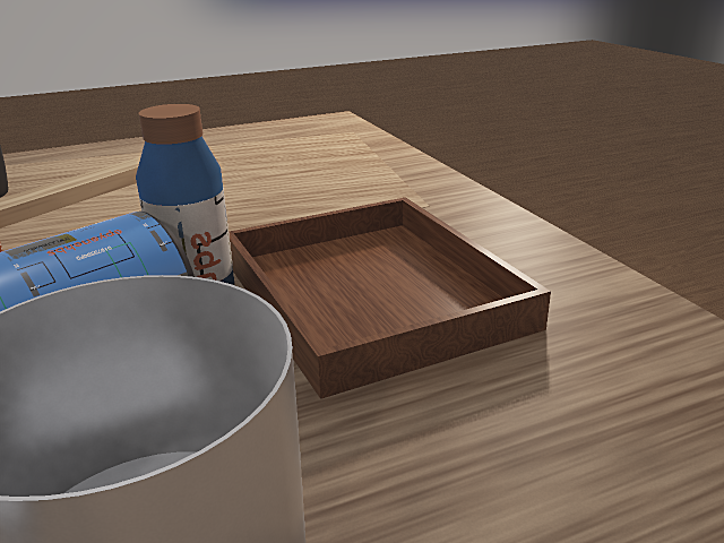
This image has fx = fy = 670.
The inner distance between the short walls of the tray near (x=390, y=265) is 14 cm.
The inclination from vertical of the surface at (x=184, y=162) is 23°.
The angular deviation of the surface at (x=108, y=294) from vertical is 0°.
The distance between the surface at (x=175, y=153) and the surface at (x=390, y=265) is 14 cm.
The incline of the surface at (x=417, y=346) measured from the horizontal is 90°.
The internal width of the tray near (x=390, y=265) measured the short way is 12 cm.
